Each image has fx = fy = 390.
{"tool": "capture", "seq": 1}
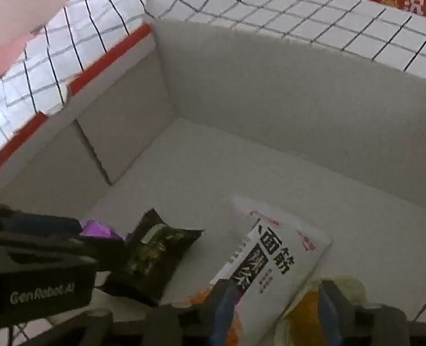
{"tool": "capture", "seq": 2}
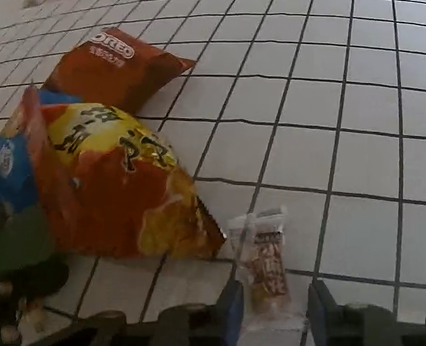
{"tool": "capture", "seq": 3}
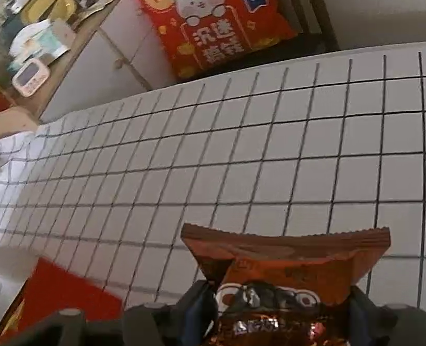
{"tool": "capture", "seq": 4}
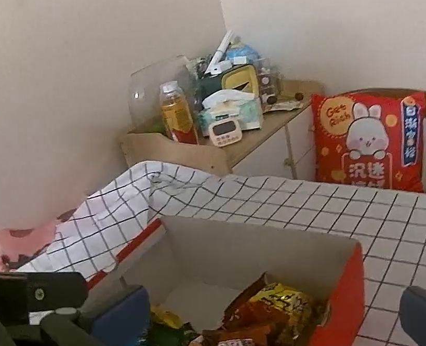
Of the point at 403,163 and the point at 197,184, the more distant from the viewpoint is the point at 403,163.
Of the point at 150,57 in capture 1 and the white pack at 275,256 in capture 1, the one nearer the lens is the white pack at 275,256 in capture 1.
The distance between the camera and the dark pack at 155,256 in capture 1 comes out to 251 mm.
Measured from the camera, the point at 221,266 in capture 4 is 503 mm away.
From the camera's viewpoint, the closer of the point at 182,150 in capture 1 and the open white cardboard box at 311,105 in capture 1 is the open white cardboard box at 311,105 in capture 1.
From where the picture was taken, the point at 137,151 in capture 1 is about 352 mm away.
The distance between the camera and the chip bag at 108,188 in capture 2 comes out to 153 mm.
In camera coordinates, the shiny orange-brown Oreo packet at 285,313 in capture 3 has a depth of 111 mm.
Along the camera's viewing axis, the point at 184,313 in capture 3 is 99 mm out.
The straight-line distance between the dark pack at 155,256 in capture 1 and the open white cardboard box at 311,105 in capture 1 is 150 mm.
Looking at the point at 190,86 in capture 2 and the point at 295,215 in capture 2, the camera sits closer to the point at 295,215 in capture 2.
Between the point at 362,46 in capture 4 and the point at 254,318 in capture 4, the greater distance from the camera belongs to the point at 362,46 in capture 4.
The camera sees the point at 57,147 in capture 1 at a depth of 278 mm.
